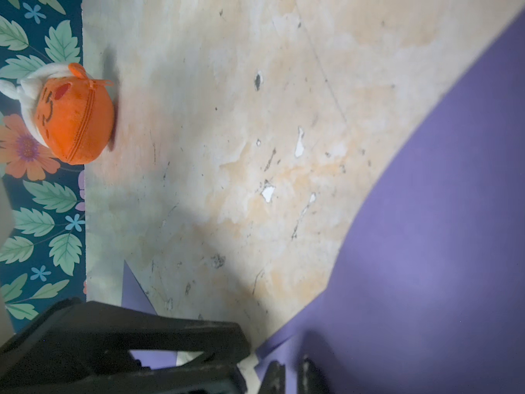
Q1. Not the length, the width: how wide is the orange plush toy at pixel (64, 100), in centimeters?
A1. 8.8 centimeters.

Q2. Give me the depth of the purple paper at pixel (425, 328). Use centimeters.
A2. 6.5 centimeters.

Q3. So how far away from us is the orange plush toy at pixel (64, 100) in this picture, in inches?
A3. 9.2 inches.

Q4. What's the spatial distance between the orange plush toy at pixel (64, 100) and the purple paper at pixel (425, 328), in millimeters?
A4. 316 millimeters.

